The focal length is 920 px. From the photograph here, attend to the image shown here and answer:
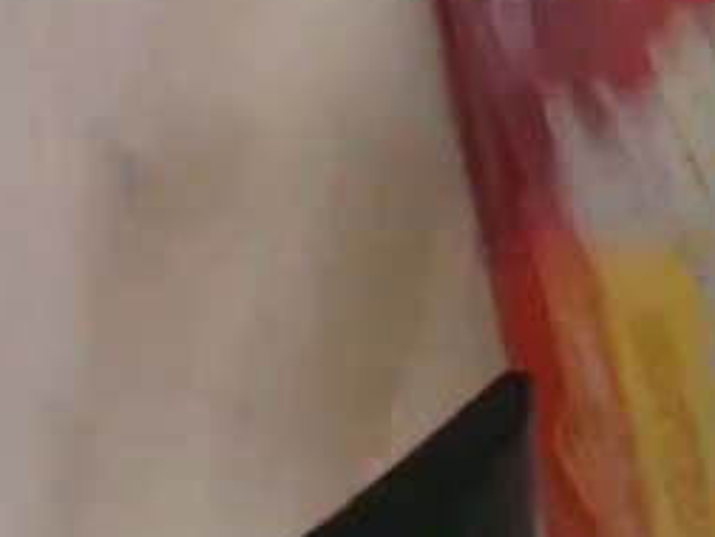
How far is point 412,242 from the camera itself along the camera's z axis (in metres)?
0.143

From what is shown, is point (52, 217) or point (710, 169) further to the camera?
point (52, 217)

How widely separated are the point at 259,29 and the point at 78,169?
34mm

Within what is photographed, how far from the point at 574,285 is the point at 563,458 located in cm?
2.4

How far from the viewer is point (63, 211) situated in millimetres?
148

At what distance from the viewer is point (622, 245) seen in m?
0.120

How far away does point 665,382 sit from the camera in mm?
121

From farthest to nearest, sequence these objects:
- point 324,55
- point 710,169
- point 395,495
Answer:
point 324,55
point 710,169
point 395,495

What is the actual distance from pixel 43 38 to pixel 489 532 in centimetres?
10.7

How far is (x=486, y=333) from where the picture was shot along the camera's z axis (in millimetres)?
142

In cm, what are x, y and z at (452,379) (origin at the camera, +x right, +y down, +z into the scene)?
(1.5, 1.7, 14.3)

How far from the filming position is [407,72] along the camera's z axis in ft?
0.466

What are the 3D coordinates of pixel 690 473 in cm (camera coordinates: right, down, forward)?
(4.6, 2.9, 12.2)

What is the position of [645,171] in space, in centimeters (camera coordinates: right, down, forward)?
(3.9, -1.3, 11.9)

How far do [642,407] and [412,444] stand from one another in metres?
0.038

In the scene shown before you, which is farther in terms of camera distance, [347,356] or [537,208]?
[347,356]

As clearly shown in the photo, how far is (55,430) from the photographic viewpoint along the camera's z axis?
0.149m

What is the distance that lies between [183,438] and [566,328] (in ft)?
0.201

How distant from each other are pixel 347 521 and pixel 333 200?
78 millimetres

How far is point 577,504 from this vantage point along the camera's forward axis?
0.407ft

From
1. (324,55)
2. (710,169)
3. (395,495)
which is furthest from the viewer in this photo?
(324,55)

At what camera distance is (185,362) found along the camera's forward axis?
147 millimetres

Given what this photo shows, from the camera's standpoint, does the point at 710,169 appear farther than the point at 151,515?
No
